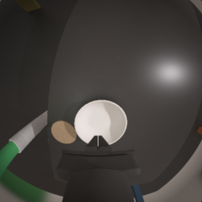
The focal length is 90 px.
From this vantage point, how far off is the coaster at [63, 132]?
Approximately 25.9 cm.
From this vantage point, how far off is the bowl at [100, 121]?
Approximately 25.6 cm.
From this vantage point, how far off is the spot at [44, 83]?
Approximately 98.6 cm.
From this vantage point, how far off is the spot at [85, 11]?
Approximately 17.8 cm.
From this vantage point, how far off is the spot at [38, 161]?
Approximately 131.9 cm.
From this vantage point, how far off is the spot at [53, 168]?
Approximately 31.3 cm.
